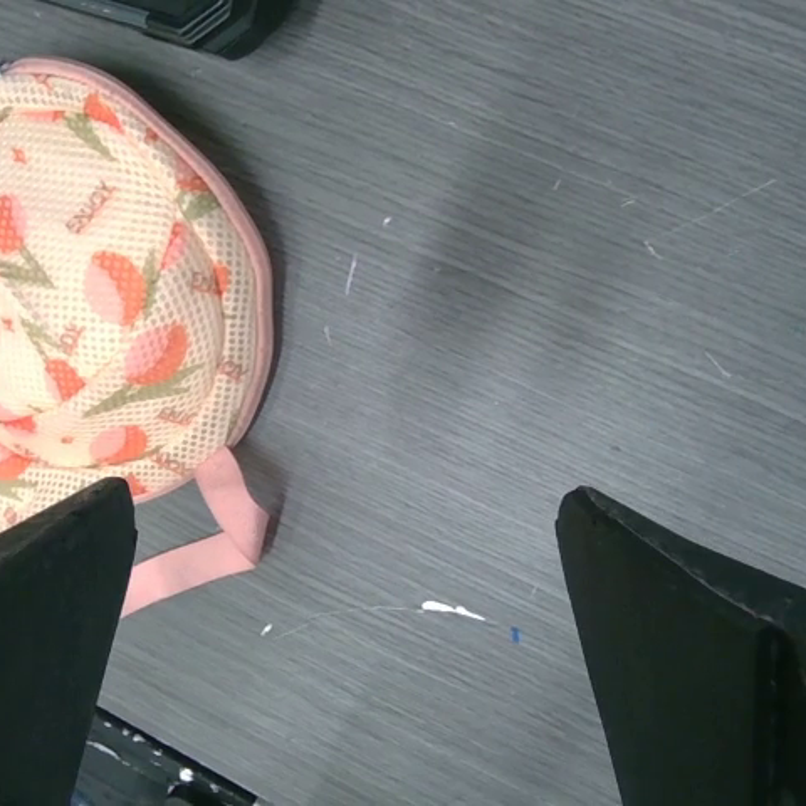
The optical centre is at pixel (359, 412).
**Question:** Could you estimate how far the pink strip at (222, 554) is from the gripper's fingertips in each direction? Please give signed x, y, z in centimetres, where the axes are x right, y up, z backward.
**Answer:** (-6.0, -4.8, -18.5)

